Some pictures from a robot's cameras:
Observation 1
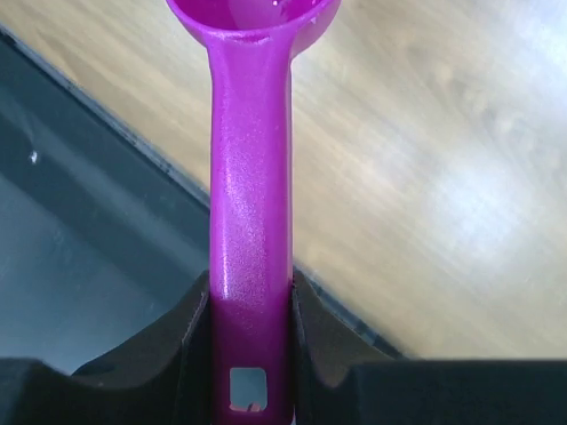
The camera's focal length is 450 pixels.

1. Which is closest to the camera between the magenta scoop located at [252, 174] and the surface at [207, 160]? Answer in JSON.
{"value": "magenta scoop located at [252, 174]"}
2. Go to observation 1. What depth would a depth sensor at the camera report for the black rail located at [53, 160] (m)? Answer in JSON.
{"value_m": 0.42}
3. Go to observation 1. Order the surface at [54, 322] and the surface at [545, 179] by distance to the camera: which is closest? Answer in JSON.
{"value": "surface at [545, 179]"}
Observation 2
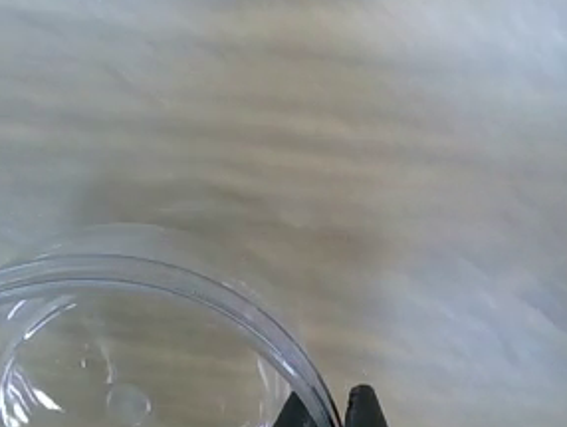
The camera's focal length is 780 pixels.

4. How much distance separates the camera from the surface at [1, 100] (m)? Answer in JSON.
{"value_m": 0.21}
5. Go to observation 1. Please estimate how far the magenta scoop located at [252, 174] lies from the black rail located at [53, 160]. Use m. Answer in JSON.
{"value_m": 0.37}
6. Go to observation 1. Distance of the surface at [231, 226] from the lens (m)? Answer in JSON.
{"value_m": 0.12}
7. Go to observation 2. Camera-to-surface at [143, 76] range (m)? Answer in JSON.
{"value_m": 0.20}
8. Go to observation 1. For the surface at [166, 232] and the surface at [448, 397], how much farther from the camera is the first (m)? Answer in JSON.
{"value_m": 0.38}
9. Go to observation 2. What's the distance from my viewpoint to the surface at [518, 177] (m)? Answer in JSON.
{"value_m": 0.20}
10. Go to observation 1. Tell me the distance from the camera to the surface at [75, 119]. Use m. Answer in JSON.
{"value_m": 0.39}
